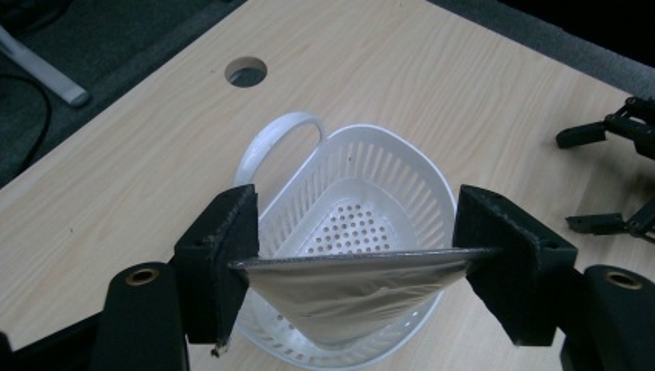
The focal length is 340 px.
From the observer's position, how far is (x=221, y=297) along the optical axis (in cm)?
7.3

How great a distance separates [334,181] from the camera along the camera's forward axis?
296 mm

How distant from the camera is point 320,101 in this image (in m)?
0.377

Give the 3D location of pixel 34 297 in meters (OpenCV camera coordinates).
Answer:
(-0.242, 0.094, 0.276)

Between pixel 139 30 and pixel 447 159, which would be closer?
pixel 447 159

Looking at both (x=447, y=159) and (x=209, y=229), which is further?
(x=447, y=159)

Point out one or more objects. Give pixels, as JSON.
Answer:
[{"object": "grey pouch", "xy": [351, 288]}]

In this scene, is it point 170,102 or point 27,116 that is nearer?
point 170,102

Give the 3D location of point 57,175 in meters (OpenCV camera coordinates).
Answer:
(-0.263, -0.009, 0.326)

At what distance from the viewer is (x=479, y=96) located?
1.283 feet

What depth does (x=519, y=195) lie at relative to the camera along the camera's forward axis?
13.20 inches

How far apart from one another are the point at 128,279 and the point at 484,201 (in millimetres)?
86

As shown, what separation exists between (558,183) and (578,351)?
0.342m

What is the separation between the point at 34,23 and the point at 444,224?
1.747 metres

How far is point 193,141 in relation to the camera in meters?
0.348

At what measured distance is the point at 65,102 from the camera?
1.140m

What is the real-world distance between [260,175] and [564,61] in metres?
1.475

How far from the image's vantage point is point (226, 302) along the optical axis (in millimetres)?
75
